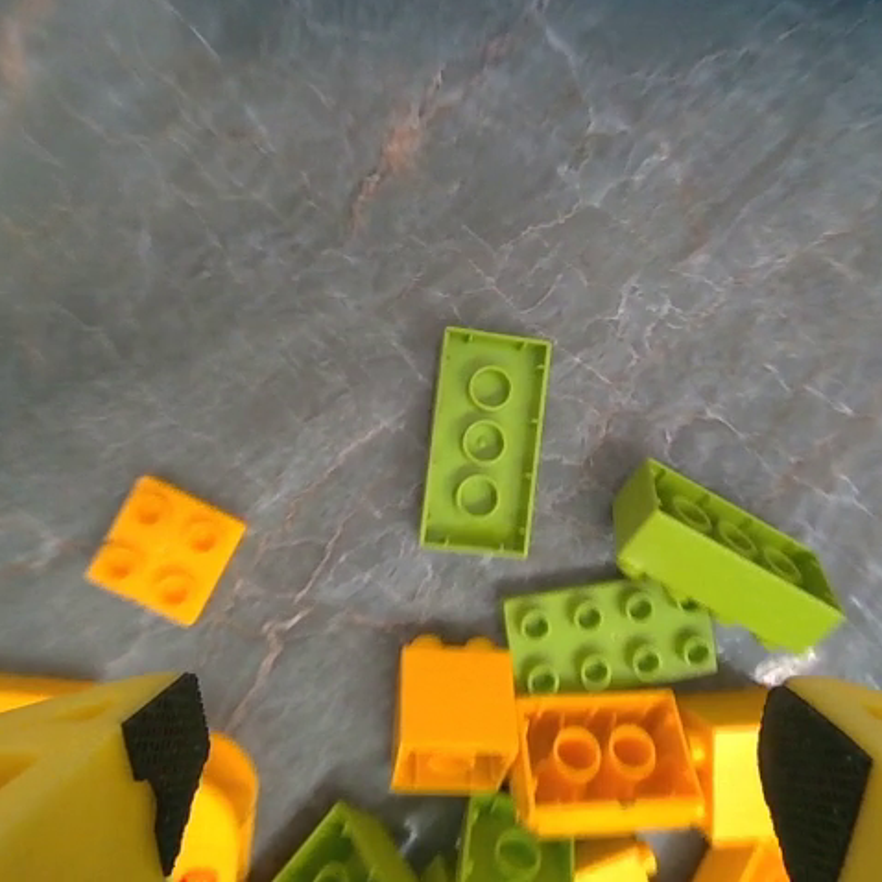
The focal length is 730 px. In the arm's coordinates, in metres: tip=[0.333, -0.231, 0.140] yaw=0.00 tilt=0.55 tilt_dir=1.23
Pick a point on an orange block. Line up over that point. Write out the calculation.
Orange block: pixel (454, 715)
Where the gripper would land: (404, 584)
Error right in the image ≈ 0.011 m
Error up in the image ≈ -0.031 m
Image right, in the arm's axes = (cos(yaw), sin(yaw)) = (cos(0.00), sin(0.00)) = (1.000, 0.000)
Image up, in the arm's axes = (-sin(yaw), cos(yaw)) = (0.000, 1.000)
Move = error right · image right + error up · image up = 0.011 · (1.000, 0.000) + (-0.031) · (0.000, 1.000) = (0.011, -0.031) m
New position = tip + move = (0.333, -0.231) + (0.011, -0.031) = (0.344, -0.262) m
Distance to move = √(0.011² + (-0.031)²) = 0.033 m
Lined up already (within 0.02 m)? 0.033 ≥ 0.02, so no
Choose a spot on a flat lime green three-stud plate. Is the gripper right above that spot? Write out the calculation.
Flat lime green three-stud plate: pixel (486, 440)
Where the gripper would land: (404, 584)
Error right in the image ≈ 0.024 m
Error up in the image ≈ 0.043 m
Image right, in the arm's axes = (cos(yaw), sin(yaw)) = (cos(0.00), sin(0.00)) = (1.000, 0.000)
Image up, in the arm's axes = (-sin(yaw), cos(yaw)) = (0.000, 1.000)
Move = error right · image right + error up · image up = 0.024 · (1.000, 0.000) + 0.043 · (0.000, 1.000) = (0.024, 0.043) m
New position = tip + move = (0.333, -0.231) + (0.024, 0.043) = (0.357, -0.188) m
Distance to move = √(0.024² + 0.043²) = 0.049 m
Lined up (within 0.02 m)? 0.049 ≥ 0.02, so no
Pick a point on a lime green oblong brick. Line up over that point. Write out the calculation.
Lime green oblong brick: pixel (727, 556)
Where the gripper would land: (404, 584)
Error right in the image ≈ 0.084 m
Error up in the image ≈ 0.009 m
Image right, in the arm's axes = (cos(yaw), sin(yaw)) = (cos(0.00), sin(0.00)) = (1.000, 0.000)
Image up, in the arm's axes = (-sin(yaw), cos(yaw)) = (0.000, 1.000)
Move = error right · image right + error up · image up = 0.084 · (1.000, 0.000) + 0.009 · (0.000, 1.000) = (0.084, 0.009) m
New position = tip + move = (0.333, -0.231) + (0.084, 0.009) = (0.417, -0.222) m
Distance to move = √(0.084² + 0.009²) = 0.084 m
Lined up already (within 0.02 m)? 0.084 ≥ 0.02, so no
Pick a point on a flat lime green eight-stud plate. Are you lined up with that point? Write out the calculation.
Flat lime green eight-stud plate: pixel (609, 637)
Where the gripper would land: (404, 584)
Error right in the image ≈ 0.060 m
Error up in the image ≈ -0.016 m
Image right, in the arm's axes = (cos(yaw), sin(yaw)) = (cos(0.00), sin(0.00)) = (1.000, 0.000)
Image up, in the arm's axes = (-sin(yaw), cos(yaw)) = (0.000, 1.000)
Move = error right · image right + error up · image up = 0.060 · (1.000, 0.000) + (-0.016) · (0.000, 1.000) = (0.060, -0.016) m
New position = tip + move = (0.333, -0.231) + (0.060, -0.016) = (0.393, -0.247) m
Distance to move = √(0.060² + (-0.016)²) = 0.062 m
Lined up (within 0.02 m)? 0.062 ≥ 0.02, so no
